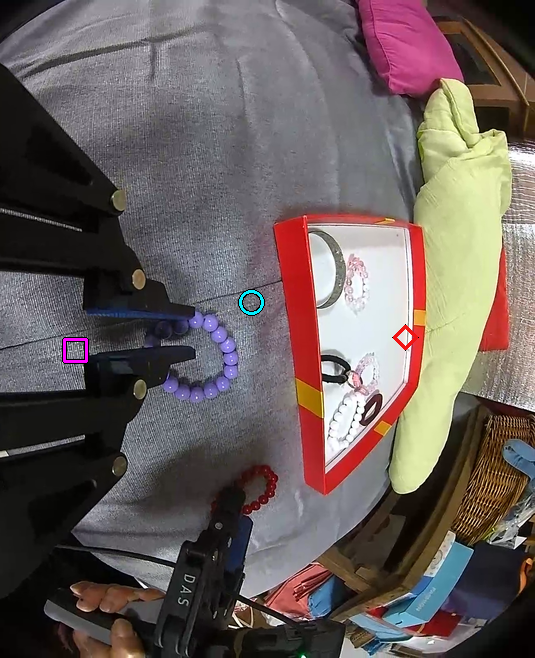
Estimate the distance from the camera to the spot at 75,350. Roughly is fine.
4 in
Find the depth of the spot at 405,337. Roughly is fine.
13 in
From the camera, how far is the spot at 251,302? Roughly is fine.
6 in
